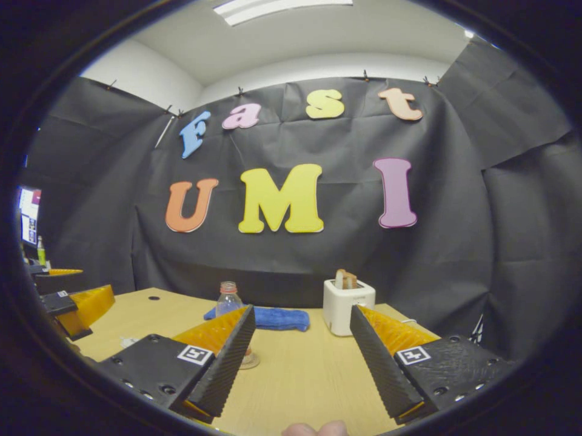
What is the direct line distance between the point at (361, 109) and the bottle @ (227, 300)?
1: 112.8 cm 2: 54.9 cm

1: 112.8 cm

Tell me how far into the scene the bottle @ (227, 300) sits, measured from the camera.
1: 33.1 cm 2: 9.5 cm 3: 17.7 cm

1: 33.1 cm

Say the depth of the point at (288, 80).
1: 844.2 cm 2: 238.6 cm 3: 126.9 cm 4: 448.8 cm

3: 126.9 cm

